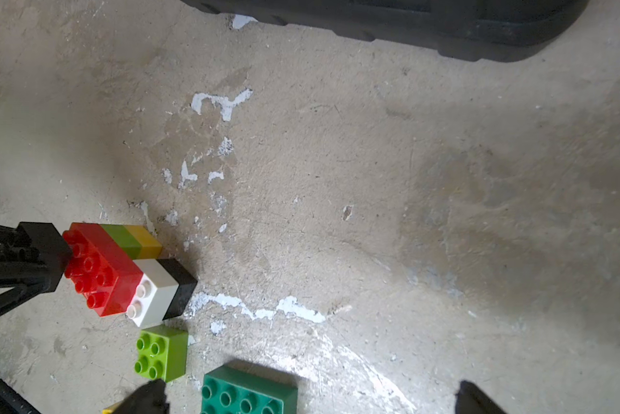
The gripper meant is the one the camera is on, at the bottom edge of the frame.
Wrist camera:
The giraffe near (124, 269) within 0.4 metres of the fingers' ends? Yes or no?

yes

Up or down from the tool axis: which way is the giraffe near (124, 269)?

down

